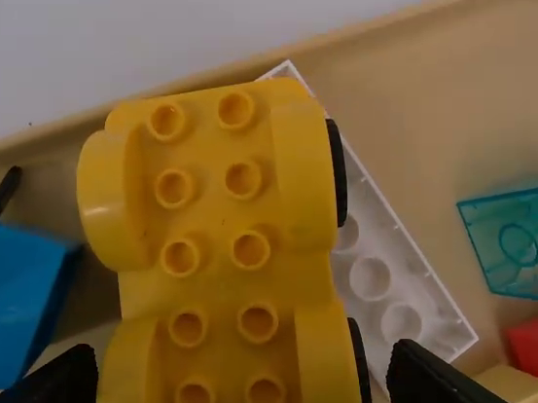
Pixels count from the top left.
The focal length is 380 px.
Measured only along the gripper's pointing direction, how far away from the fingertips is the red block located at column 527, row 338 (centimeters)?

1.8

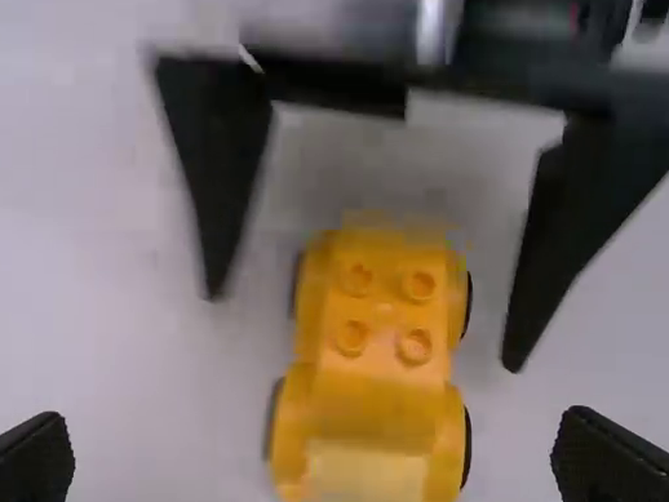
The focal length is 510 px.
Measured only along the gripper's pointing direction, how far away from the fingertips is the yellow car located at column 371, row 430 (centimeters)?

2.2

